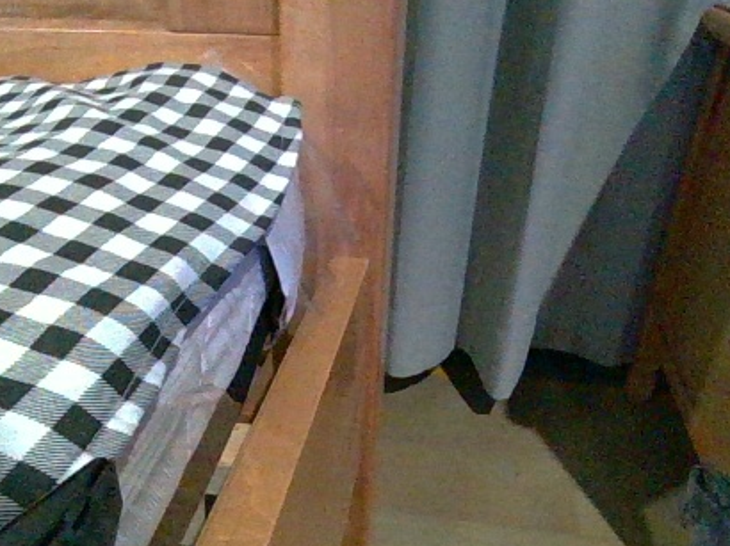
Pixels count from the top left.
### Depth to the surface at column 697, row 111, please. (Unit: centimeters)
~86.4 centimeters

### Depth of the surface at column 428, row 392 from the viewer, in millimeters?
~999 millimeters

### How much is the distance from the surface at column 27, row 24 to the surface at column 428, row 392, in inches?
~28.3 inches

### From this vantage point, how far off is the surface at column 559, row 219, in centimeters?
~87.3 centimeters

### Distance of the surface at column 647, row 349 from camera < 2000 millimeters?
Yes

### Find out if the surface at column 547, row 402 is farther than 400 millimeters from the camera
Yes

